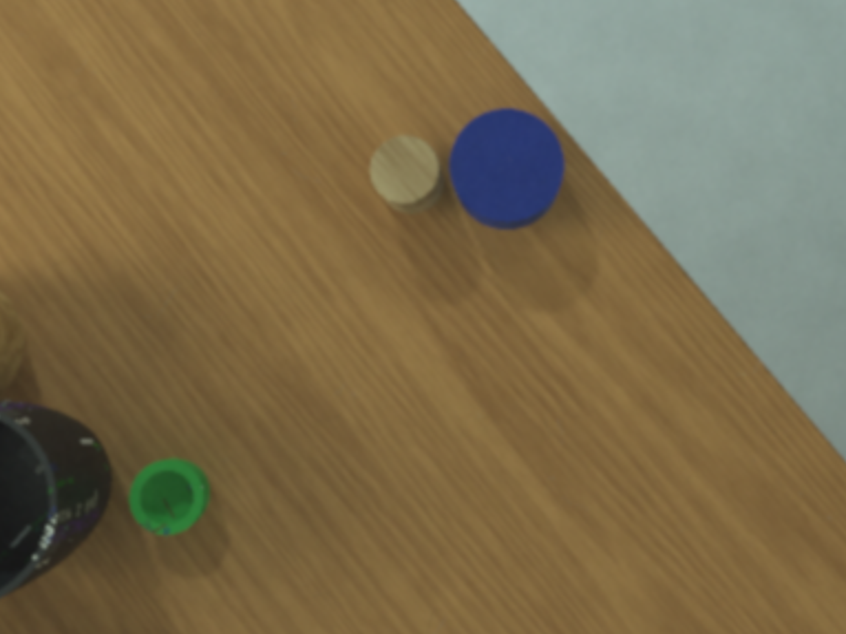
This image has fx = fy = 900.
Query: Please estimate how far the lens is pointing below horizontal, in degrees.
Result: around 84°
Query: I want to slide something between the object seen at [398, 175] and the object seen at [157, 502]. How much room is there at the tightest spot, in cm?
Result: around 14 centimeters
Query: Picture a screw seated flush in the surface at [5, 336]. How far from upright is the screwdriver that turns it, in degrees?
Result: around 90°
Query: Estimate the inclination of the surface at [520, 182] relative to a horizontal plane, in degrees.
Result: around 0°
